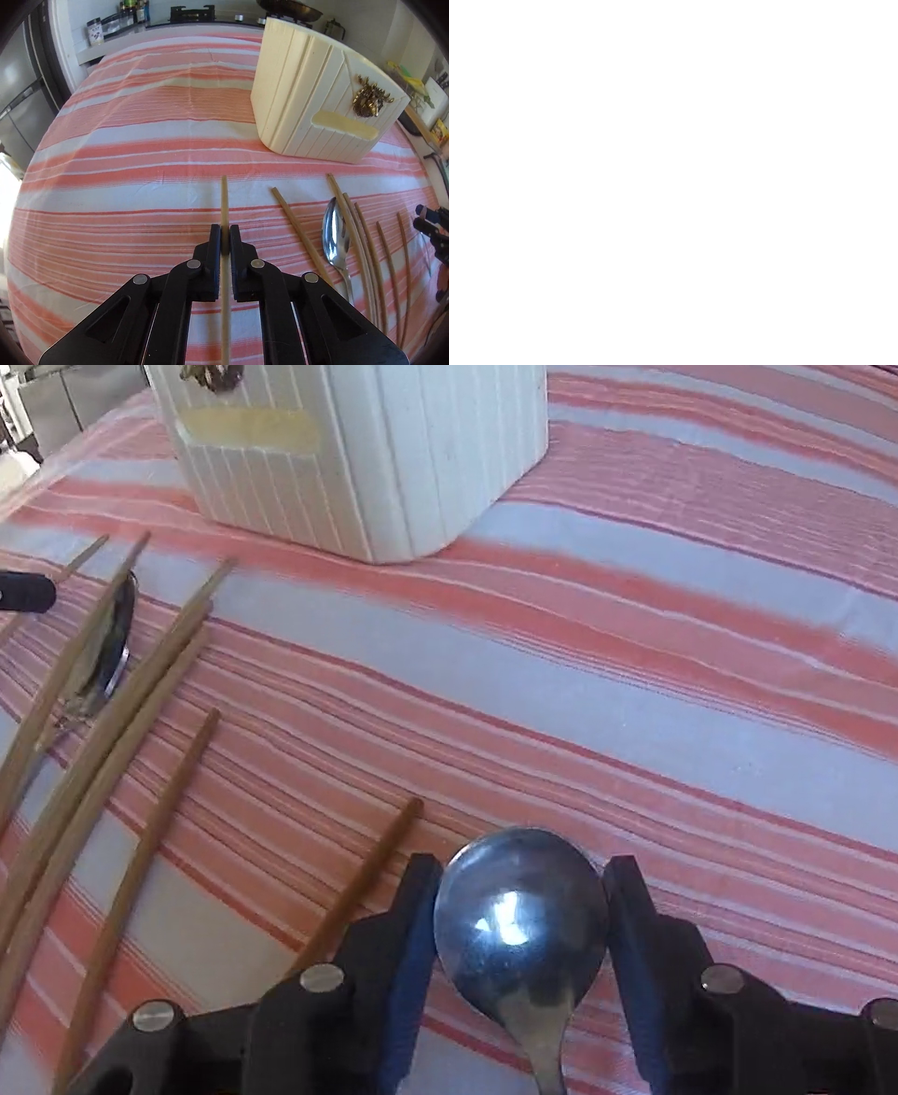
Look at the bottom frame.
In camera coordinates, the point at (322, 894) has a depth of 13.9 cm.
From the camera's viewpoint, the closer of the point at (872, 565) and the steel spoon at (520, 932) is the steel spoon at (520, 932).
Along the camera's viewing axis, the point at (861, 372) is 31.5 cm out.
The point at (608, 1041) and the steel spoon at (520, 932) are 4.0 cm apart.
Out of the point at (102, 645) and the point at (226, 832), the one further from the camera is the point at (102, 645).
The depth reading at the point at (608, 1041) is 10.8 cm.
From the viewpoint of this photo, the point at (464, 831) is 14.3 cm away.
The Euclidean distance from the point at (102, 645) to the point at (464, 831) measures 16.3 cm.
